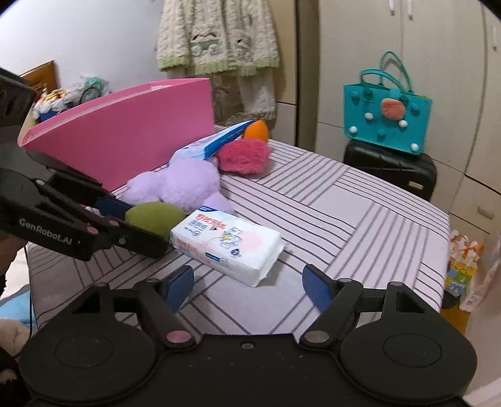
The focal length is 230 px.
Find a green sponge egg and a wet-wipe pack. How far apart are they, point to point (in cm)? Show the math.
Green sponge egg: pixel (154, 215), depth ~ 17.3 cm
Wet-wipe pack: pixel (227, 245), depth ~ 16.2 cm
Gap across the image ~ 6.2 cm
Depth gap = 17.3 - 16.2 = 1.1 cm
Distance = sqrt(gap across the image**2 + depth gap**2) = sqrt(6.2**2 + 1.1**2) = 6.3 cm
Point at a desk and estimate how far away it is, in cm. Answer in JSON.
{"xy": [360, 219], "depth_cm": 21.0}
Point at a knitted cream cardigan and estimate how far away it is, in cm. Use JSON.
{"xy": [219, 34], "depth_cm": 75.6}
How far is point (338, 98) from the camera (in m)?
0.825
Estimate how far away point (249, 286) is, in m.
0.158
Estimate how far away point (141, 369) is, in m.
0.040
